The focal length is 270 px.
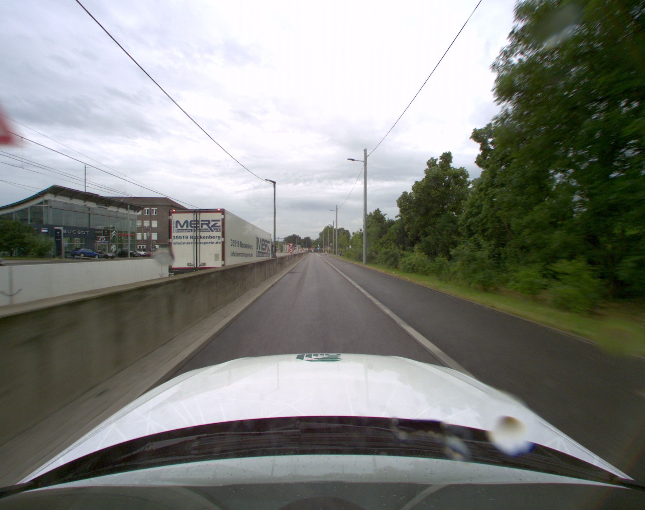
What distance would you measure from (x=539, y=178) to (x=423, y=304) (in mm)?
12018

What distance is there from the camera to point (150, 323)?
380 centimetres

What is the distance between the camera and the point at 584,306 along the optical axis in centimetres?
782

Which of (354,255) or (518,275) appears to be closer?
(518,275)

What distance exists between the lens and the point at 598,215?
30.6ft

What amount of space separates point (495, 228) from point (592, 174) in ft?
23.6

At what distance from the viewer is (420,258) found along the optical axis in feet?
54.1

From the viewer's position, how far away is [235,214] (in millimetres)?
14297

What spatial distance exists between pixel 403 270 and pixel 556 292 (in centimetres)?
1163

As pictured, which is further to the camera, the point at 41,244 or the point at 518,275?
the point at 41,244

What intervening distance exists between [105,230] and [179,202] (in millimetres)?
59179

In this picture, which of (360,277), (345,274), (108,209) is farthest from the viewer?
(108,209)

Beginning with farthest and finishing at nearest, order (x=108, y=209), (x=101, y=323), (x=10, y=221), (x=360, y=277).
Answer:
(x=108, y=209) > (x=10, y=221) > (x=360, y=277) > (x=101, y=323)

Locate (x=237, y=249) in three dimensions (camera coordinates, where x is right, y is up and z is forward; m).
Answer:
(-4.63, 0.30, 14.73)

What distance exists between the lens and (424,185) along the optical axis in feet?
76.6

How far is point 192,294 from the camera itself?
5.09 m

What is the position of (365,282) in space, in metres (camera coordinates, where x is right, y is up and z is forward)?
(1.82, -1.16, 11.94)

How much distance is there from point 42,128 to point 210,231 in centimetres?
1046

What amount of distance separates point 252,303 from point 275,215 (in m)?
10.1

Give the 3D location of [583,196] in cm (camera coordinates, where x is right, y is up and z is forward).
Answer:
(970, 214, 1043)

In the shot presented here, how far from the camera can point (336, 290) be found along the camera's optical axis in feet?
32.3

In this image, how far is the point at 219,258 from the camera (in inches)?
466

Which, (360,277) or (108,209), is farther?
(108,209)
